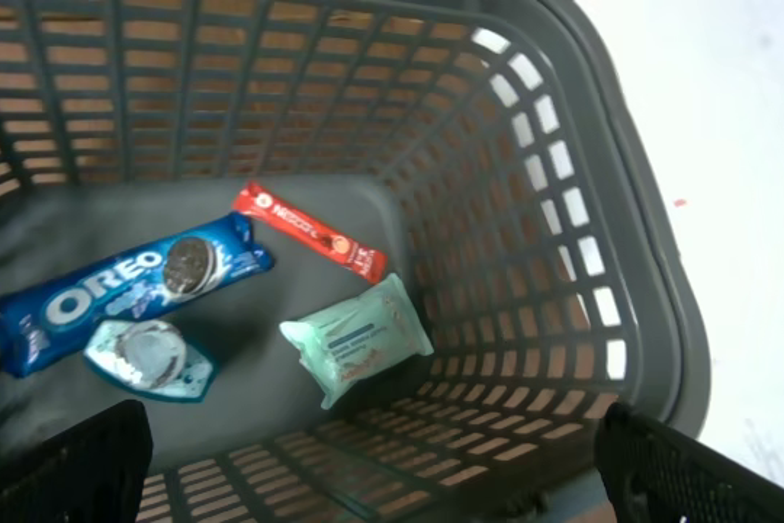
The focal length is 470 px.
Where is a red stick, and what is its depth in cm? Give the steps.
Location: (309, 231)
Endpoints: (240, 193), (384, 271)
Apparent size = √((384 − 240)² + (271 − 193)²) = 164 px
Real size ≈ 15.7 cm
Depth = focal length × real size ÷ apparent size = 470 × 15.7 ÷ 164 = 45.0 cm
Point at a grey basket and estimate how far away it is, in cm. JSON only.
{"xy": [600, 218], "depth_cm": 30.7}
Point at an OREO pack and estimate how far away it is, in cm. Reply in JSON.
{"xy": [121, 297], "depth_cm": 35.4}
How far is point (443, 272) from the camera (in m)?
0.448
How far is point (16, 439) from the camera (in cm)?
32.2
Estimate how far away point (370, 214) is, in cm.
48.8
